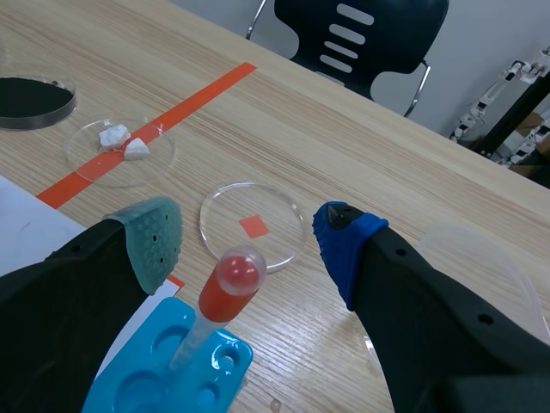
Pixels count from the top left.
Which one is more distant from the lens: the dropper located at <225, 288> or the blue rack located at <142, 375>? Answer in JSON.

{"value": "blue rack"}

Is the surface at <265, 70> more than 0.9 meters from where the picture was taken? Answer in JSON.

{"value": false}

